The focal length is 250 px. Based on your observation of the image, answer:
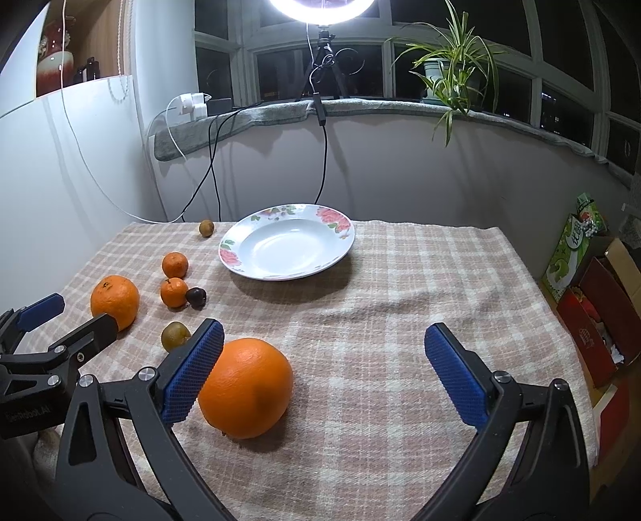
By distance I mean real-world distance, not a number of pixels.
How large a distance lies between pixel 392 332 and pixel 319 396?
94mm

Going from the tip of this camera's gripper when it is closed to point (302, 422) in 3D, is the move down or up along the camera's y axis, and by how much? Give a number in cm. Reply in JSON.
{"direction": "down", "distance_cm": 9.1}

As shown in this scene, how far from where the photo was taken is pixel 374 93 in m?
1.023

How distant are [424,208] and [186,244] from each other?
0.494 meters

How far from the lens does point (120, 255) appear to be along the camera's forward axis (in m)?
0.368

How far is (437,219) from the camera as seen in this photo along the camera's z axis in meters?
0.533

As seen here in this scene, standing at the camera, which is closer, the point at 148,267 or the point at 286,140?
the point at 148,267

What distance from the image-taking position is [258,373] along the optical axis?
0.460ft

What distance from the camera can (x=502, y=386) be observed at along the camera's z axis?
0.056 meters

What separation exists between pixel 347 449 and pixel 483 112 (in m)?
0.617

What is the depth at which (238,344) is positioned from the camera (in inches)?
6.29

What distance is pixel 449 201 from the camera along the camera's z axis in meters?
0.501

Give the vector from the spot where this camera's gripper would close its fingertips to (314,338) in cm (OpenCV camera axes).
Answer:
(-0.9, 4.4, 9.4)

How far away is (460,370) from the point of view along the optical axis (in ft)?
0.235

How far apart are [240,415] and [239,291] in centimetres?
17.8

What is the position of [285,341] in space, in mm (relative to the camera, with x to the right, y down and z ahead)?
(-35, 82, 219)

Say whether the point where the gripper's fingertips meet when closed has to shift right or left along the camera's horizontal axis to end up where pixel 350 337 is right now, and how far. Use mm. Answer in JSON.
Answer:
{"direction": "right", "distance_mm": 25}

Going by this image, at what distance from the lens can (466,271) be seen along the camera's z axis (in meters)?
0.282

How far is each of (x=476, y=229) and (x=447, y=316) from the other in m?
0.218

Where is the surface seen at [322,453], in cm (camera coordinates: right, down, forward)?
(0.0, 14.2, 13.3)

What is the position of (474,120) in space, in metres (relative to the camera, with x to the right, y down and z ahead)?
(0.312, -0.274, 0.384)

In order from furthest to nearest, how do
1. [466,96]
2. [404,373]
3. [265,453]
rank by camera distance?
1. [466,96]
2. [404,373]
3. [265,453]

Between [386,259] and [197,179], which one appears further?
[197,179]

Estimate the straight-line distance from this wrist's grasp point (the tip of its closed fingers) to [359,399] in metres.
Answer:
0.092

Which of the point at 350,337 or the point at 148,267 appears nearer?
the point at 350,337

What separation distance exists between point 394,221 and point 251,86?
1.052m

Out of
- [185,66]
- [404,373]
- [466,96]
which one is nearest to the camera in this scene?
[404,373]
